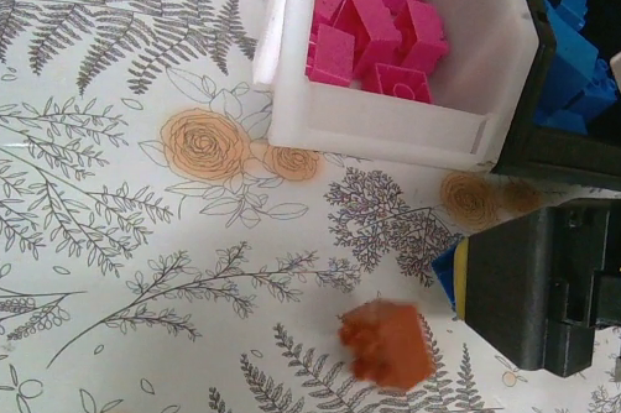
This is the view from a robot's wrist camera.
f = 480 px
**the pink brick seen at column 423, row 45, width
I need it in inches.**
0.9

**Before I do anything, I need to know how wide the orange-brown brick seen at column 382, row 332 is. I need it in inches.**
1.2

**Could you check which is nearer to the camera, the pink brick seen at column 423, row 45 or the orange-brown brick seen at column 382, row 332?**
orange-brown brick

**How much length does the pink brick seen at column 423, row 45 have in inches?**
1.5

